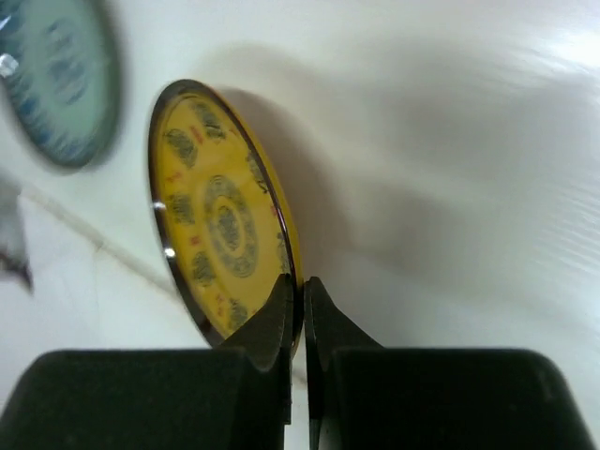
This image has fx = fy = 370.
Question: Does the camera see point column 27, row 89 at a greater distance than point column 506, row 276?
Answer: Yep.

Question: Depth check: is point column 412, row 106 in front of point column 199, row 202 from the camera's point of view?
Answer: Yep.

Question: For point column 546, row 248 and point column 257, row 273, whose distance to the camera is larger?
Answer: Point column 257, row 273.

